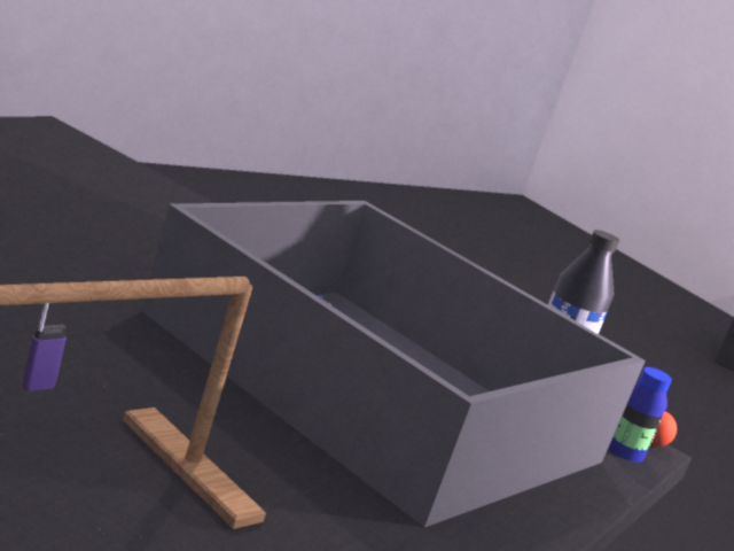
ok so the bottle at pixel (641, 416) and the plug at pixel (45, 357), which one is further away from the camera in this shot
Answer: The bottle, I'd say.
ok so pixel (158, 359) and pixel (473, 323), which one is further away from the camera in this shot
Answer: Pixel (473, 323), I'd say.
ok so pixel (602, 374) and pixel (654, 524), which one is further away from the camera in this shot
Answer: Pixel (654, 524), I'd say.
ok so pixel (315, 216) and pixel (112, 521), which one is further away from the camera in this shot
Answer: Pixel (315, 216), I'd say.
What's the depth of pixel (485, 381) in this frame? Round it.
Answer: 1.3 meters or so.
